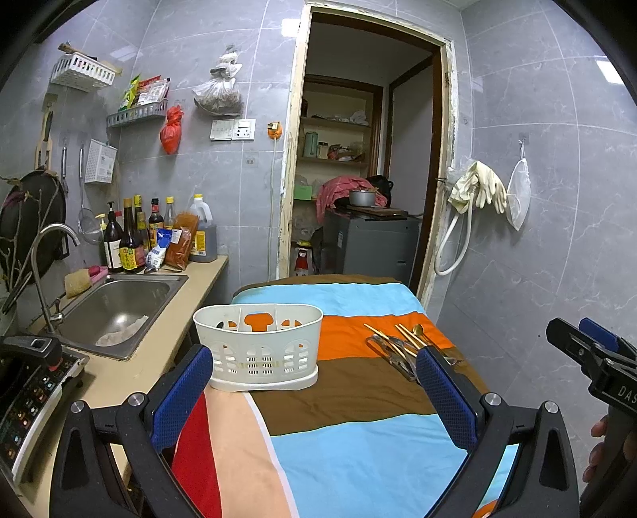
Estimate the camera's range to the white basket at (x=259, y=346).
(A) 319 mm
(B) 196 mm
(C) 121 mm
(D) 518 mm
(A) 319 mm
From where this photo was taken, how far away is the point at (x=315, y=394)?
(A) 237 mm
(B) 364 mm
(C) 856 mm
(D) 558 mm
(B) 364 mm
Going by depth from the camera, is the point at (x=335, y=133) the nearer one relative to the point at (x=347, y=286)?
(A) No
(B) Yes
(A) No
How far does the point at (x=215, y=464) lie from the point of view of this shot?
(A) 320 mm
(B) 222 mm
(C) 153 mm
(B) 222 mm
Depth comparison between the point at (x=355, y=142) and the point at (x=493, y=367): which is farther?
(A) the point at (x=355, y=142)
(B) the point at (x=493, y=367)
(A) the point at (x=355, y=142)
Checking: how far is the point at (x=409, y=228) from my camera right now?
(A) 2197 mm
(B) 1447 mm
(B) 1447 mm
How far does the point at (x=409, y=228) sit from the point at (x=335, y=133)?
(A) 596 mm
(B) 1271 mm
(B) 1271 mm
